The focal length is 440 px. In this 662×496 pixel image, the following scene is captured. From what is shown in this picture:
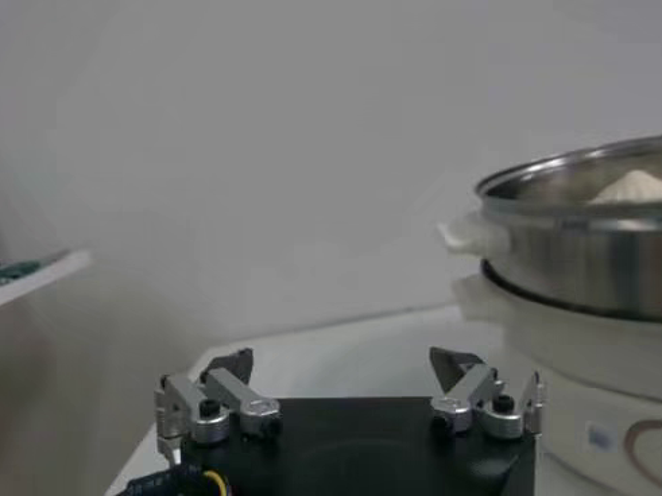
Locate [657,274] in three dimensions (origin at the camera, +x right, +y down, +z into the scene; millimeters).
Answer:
(184, 15, 252)

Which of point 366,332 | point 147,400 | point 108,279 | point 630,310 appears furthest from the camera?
point 147,400

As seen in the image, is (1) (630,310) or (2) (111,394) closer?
(1) (630,310)

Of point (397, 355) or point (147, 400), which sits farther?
point (147, 400)

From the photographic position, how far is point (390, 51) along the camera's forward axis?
0.625m

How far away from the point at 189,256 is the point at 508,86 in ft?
1.799

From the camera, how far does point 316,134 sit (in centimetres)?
66.1

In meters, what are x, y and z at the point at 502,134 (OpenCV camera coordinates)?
(0.245, -0.163, 0.642)

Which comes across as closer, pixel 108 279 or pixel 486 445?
pixel 486 445

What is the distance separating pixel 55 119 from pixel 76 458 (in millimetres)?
641

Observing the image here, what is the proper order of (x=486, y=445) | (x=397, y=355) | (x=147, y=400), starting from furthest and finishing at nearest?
1. (x=147, y=400)
2. (x=397, y=355)
3. (x=486, y=445)

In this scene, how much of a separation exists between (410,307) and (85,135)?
1.923 feet

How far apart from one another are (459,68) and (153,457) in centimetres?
63.0

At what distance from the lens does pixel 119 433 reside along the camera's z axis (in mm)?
824

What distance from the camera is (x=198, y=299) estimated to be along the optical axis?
74.4 centimetres

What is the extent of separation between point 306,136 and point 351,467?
22.76 inches

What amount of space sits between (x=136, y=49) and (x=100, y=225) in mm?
285

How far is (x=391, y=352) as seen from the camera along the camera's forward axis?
0.603 m

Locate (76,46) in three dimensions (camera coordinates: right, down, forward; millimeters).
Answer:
(-385, -304, 655)

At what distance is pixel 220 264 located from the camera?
72.5 cm

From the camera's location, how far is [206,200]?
0.699 metres

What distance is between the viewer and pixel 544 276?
0.312m

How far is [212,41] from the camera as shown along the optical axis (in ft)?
2.096
